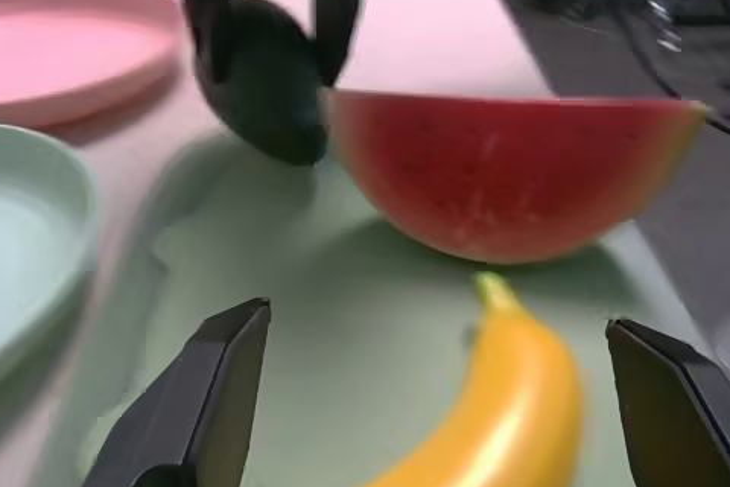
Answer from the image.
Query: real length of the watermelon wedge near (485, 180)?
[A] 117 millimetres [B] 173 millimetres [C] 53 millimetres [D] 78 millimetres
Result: A
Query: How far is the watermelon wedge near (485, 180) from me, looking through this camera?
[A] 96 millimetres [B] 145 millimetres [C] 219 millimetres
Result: C
